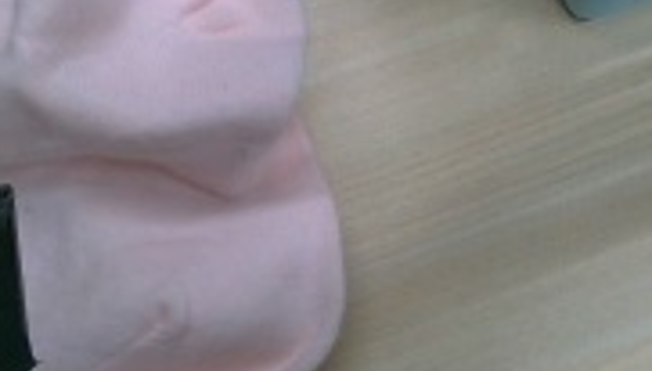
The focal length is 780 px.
larger camera distance point (48, 192) or point (650, 19):
Point (650, 19)
distance between point (315, 160) and point (650, 19):
91 millimeters
point (282, 19) z-depth:
152 millimeters
which farther point (365, 109) vs point (95, 268):
Point (365, 109)
